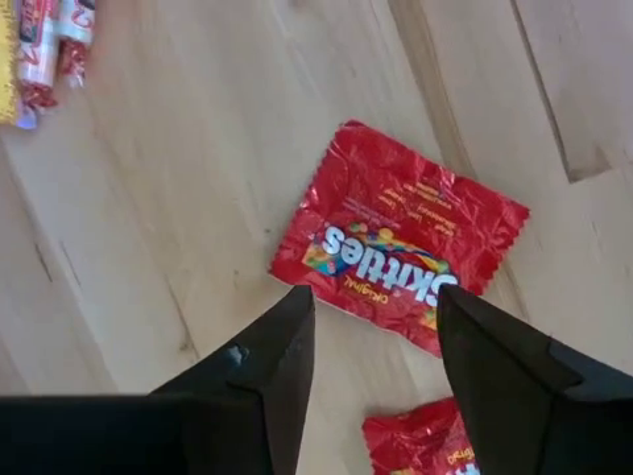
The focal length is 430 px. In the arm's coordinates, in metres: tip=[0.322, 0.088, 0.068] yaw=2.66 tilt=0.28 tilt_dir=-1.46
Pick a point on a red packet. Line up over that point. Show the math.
Red packet: at (402, 230)
Going straight down, the gripper lands at: (399, 259)
Gap right in the image: about 0.001 m
Gap up in the image: about 0.012 m
Image right, in the arm's axes = (cos(yaw), sin(yaw)) = (cos(2.66), sin(2.66)) = (-0.886, 0.463)
Image up, in the arm's axes = (-sin(yaw), cos(yaw)) = (-0.463, -0.886)
Move = gap right * image right + gap up * image up = 0.001 * (-0.886, 0.463) + 0.012 * (-0.463, -0.886) = (-0.006, -0.010) m
New position = tip + move = (0.322, 0.088) + (-0.006, -0.010) = (0.316, 0.078) m
Length of the move = sqrt((-0.006)^2 + (-0.010)^2) = 0.012 m
Lined up before moving (within 0.02 m)? 0.012 < 0.02, so yes
